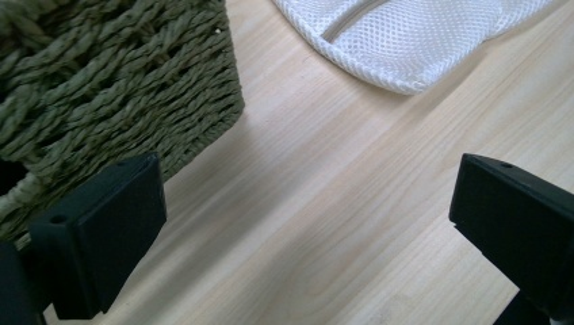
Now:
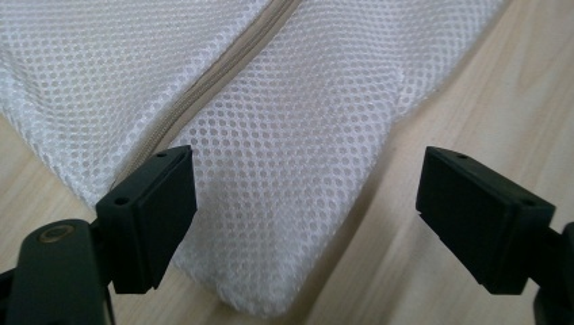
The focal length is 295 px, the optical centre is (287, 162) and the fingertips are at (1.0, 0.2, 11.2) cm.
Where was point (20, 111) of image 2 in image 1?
out of view
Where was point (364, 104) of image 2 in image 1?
[478, 15]
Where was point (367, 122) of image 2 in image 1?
[479, 22]
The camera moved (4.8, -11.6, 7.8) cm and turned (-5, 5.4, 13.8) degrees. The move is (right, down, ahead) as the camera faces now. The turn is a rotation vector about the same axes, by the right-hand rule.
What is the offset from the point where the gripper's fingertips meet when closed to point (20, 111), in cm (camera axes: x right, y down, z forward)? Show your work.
In image 1: out of view, so can't triangulate
Depth ≈ 12.1 cm
Right of the camera = (x - centre x) × depth / focal length = (20 - 287) × 12.1 / 295 = -11.0 cm
Down from the camera = (y - centre y) × depth / focal length = (111 - 162) × 12.1 / 295 = -2.1 cm
From the fingertips = (right, down, depth) - fingertips = (-11.0, -2.1, 12.1) - (1.0, 0.2, 11.2) = (-12.0, -2.3, 0.9) cm
Between the fingers? no
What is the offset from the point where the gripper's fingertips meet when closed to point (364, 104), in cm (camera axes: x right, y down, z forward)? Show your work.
In image 1: (478, 15)
Lens distortion: small
Without the rotation = (478, 15) rotated by (5, -5.4, -13.8) degrees = (407, -49)
Parallax in y = -49 - 104 = -153 px
Pixels from centre = -49 - 162 = -211 px
Depth = (focal length × move down - pixels from centre × move ahead) / parallax = (295 × (-11.6) - (-211) × 7.8) / (-153) = (-3422 - (-1645.8)) / (-153) = -1776.2 / (-153) = 11.6 cm
Right of the camera = (x - centre x) × depth / focal length = (364 - 287) × 11.6 / 295 = 3.0 cm
Down from the camera = (y - centre y) × depth / focal length = (104 - 162) × 11.6 / 295 = -2.3 cm
From the fingertips = (right, down, depth) - fingertips = (3.0, -2.3, 11.6) - (1.0, 0.2, 11.2) = (2.0, -2.5, 0.4) cm
Between the fingers? no
